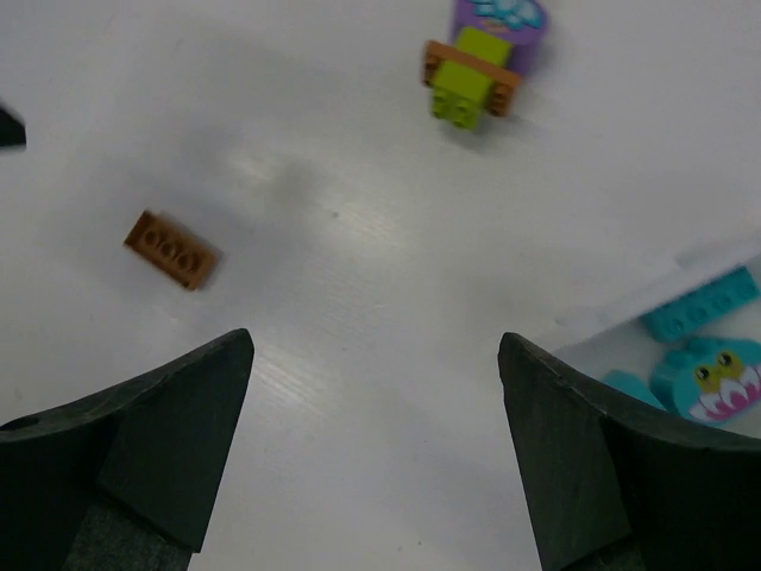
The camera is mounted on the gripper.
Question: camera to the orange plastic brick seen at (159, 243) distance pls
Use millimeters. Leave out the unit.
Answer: 336

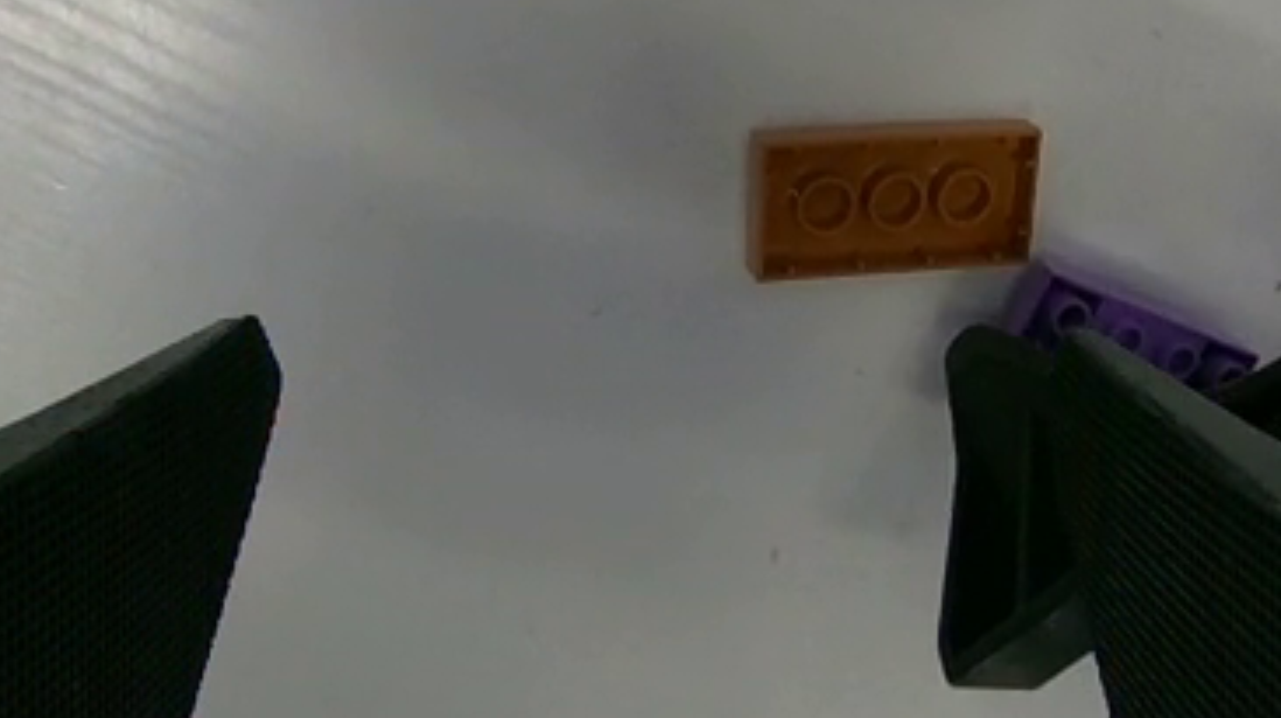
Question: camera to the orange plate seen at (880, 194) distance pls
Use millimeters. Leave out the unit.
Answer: 296

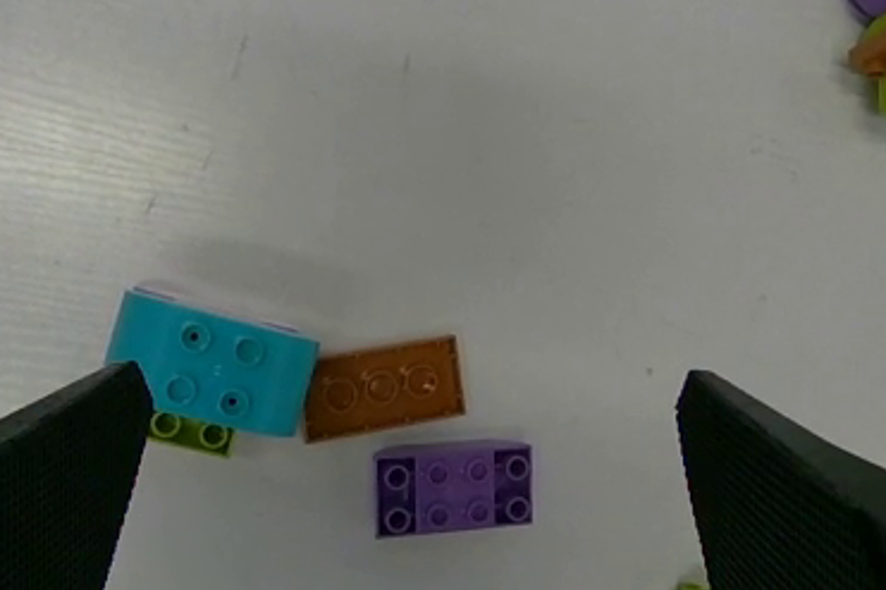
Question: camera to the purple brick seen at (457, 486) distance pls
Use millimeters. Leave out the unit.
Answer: 359

